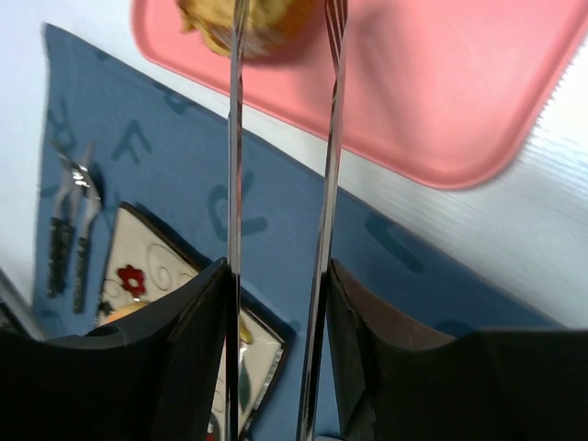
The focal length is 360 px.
Operator: is the tray at pixel [432, 83] closer than 12 centimeters to the camera
Options: Yes | No
Robot: No
Operator: how far past the spot at [339, 78] is the spot at [155, 152], depth-wise
Options: 7.2 centimeters | 10.6 centimeters | 4.8 centimeters | 15.6 centimeters
Robot: 10.6 centimeters
Operator: distance from the slices at pixel [267, 22] to the tray at pixel [432, 83]?
Options: 9.3 centimeters | 5.4 centimeters
Robot: 9.3 centimeters
Operator: which is nearer, the spot at [57, 284] or the slices at pixel [267, 22]
Options: the spot at [57, 284] | the slices at pixel [267, 22]
Robot: the slices at pixel [267, 22]
Operator: Compute the depth of the spot at [537, 130] in camera coordinates.
Options: 17.3 centimeters | 8.0 centimeters | 3.7 centimeters
Robot: 17.3 centimeters
Operator: Say the depth of the spot at [491, 84].
Options: 9.0 centimeters | 17.6 centimeters | 4.6 centimeters | 34.7 centimeters
Robot: 17.6 centimeters
Operator: depth of the spot at [251, 353]
Options: 52.2 centimeters | 28.3 centimeters
Robot: 28.3 centimeters
